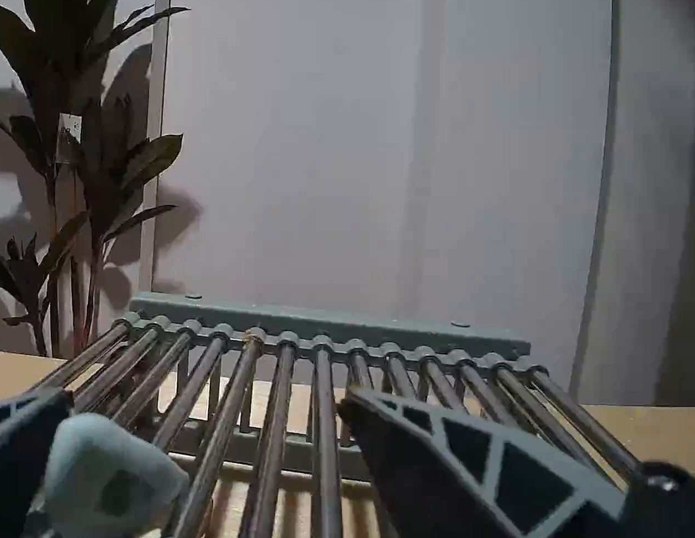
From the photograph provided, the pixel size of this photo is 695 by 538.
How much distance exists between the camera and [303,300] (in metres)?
1.75

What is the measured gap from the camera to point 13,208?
138.8 cm

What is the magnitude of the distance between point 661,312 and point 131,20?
192.0 cm

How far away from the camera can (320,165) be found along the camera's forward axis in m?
1.69

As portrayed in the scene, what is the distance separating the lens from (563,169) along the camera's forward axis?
63.16 inches

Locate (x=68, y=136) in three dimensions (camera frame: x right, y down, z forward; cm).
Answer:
(-68.2, -33.6, 122.2)

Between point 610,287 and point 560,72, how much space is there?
0.74 m

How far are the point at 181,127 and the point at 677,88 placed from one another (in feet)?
5.39

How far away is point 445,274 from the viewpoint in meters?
1.61

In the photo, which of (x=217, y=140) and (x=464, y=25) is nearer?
(x=464, y=25)

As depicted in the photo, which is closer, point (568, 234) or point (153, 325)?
point (153, 325)

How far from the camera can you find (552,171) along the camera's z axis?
63.02 inches

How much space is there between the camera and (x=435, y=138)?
1.54 metres

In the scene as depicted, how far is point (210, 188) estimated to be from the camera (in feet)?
5.42

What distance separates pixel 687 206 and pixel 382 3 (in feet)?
4.02

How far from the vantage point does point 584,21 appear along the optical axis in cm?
154.9

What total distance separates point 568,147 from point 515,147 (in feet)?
0.51

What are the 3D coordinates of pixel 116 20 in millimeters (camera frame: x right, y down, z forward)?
(-610, -693, 1343)

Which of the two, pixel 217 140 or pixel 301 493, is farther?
pixel 217 140

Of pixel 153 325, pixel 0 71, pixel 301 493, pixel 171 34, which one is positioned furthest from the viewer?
pixel 171 34

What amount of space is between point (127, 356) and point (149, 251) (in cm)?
149.6

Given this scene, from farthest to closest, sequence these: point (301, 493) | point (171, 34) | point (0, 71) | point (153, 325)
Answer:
point (171, 34) → point (0, 71) → point (301, 493) → point (153, 325)

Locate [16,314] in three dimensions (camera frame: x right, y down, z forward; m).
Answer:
(-0.960, 0.144, 1.424)
